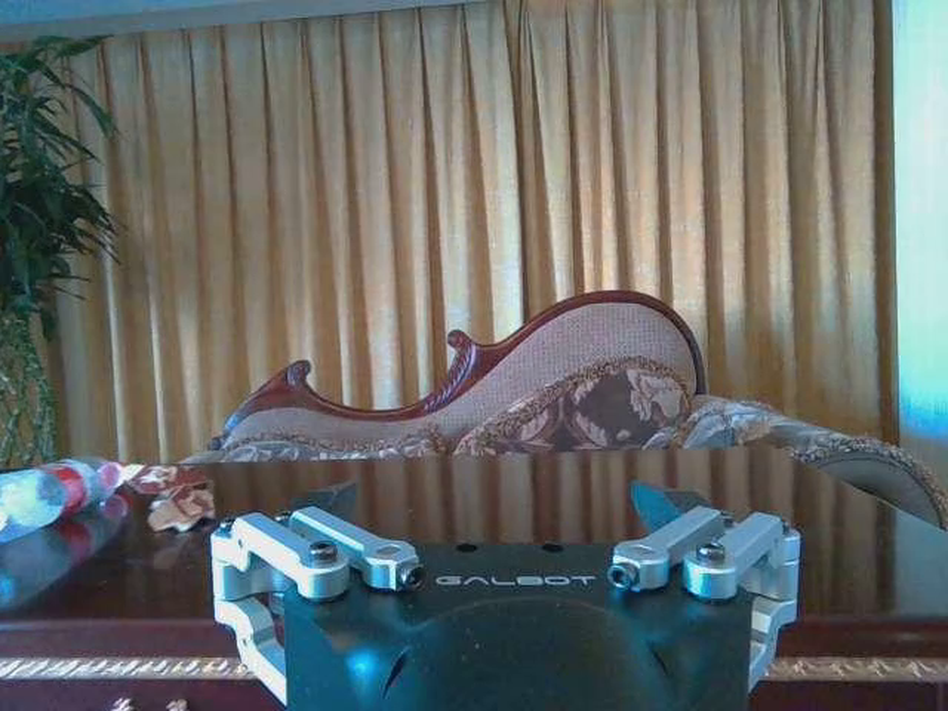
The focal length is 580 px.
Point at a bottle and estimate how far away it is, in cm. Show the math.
Location: (40, 495)
Endpoints: (51, 464), (63, 516)
Apparent size = √((63 − 51)² + (516 − 464)²) = 53 px
Actual size ≈ 5.5 cm
Depth = focal length × actual size ÷ apparent size = 580 × 5.5 ÷ 53 = 60.2 cm
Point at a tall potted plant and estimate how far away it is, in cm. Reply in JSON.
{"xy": [54, 221], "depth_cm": 202.9}
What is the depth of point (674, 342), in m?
1.888
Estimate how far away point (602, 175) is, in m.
2.465
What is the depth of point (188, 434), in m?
2.620
